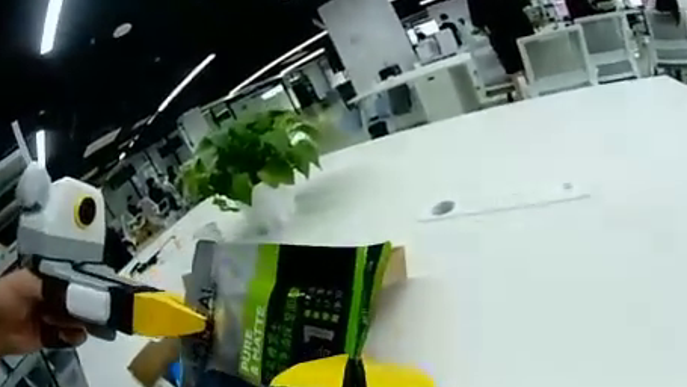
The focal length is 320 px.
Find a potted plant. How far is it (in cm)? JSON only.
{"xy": [254, 157], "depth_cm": 70.1}
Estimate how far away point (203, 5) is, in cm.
294.8
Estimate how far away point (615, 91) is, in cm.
61.5
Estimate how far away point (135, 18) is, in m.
2.32
